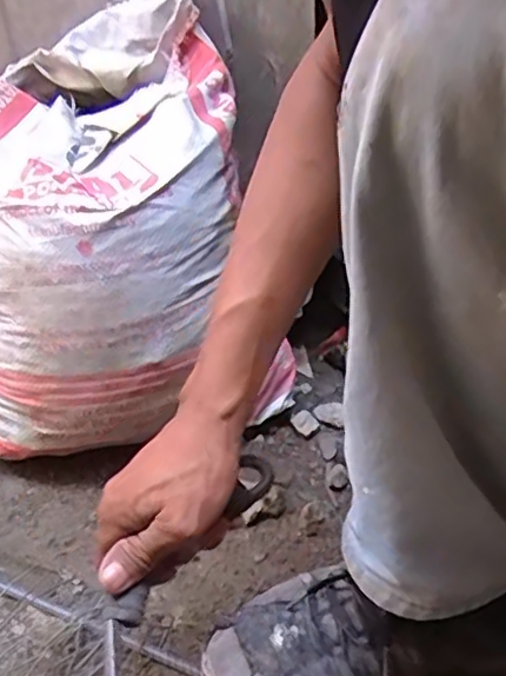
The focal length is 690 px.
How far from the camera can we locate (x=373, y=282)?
0.980ft

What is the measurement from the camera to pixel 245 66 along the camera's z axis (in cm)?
80.1

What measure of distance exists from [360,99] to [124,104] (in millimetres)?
494

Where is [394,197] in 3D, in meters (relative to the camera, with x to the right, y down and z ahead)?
(0.056, -0.055, 0.283)

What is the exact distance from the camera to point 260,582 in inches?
23.05

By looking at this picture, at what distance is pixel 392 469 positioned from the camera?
34.6 cm

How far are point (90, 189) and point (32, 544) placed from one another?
33.3 cm

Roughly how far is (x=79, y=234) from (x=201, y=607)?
33.1 cm

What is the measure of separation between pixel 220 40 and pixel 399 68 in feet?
2.003

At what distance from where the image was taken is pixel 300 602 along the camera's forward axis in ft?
1.651

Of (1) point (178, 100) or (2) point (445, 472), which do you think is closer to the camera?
(2) point (445, 472)

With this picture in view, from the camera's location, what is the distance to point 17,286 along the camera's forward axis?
60.9 centimetres

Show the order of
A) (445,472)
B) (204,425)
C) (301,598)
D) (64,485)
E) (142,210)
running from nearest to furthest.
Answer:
(445,472), (204,425), (301,598), (142,210), (64,485)

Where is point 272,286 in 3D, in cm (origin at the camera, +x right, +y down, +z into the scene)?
(1.1, -3.0, 42.5)

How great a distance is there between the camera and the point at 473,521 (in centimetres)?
38.5

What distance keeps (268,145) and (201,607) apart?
36.9cm

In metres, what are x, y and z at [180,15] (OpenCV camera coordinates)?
(-0.075, -0.328, 0.730)

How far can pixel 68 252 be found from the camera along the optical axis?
0.589 meters

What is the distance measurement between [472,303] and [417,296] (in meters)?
0.025

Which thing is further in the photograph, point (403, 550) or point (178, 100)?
point (178, 100)

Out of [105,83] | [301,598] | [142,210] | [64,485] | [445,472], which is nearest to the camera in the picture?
[445,472]

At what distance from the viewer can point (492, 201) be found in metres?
0.264

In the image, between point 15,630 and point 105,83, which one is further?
point 105,83
